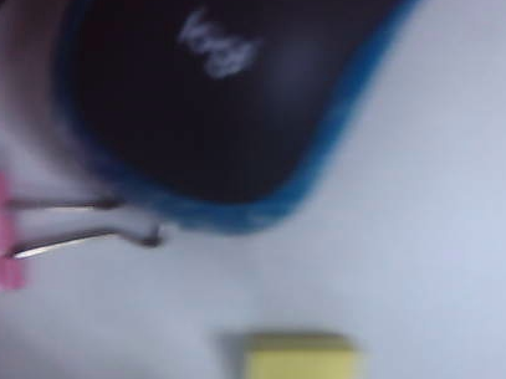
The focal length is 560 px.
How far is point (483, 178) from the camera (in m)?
0.14
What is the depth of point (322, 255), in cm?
13.3
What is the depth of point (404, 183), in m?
0.13
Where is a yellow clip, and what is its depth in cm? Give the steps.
Position in the image: (291, 368)
Edge pixels: (246, 370), (356, 370)
Size in pixels = 356 − 246 = 110 px
Real size ≈ 2.6 cm
Depth = focal length × real size ÷ size in pixels = 560 × 2.6 ÷ 110 = 13.2 cm
